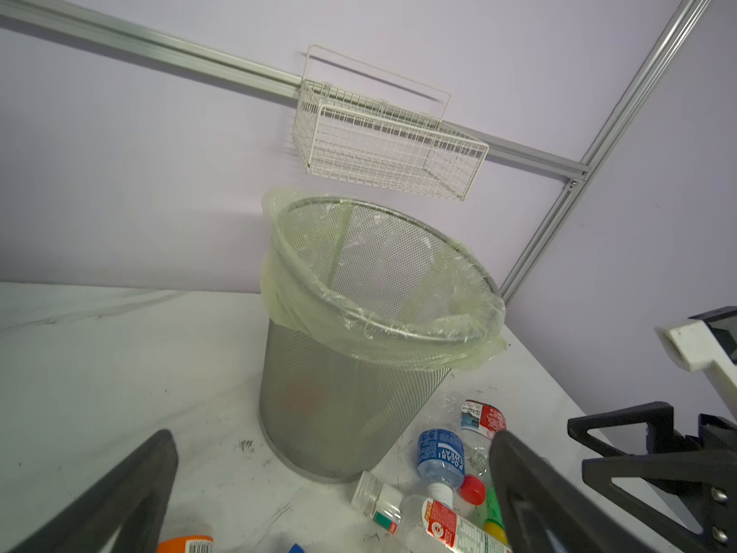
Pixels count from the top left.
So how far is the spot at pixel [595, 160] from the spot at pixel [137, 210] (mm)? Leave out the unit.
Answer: 970
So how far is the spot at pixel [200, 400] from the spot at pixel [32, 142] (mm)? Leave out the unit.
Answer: 432
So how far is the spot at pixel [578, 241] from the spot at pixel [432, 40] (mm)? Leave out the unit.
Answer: 578
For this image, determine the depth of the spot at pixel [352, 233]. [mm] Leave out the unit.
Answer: 480
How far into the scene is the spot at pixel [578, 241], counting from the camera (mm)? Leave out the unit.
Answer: 819
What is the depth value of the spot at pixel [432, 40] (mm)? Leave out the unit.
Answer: 517
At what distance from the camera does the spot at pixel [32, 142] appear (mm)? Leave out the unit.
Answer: 402
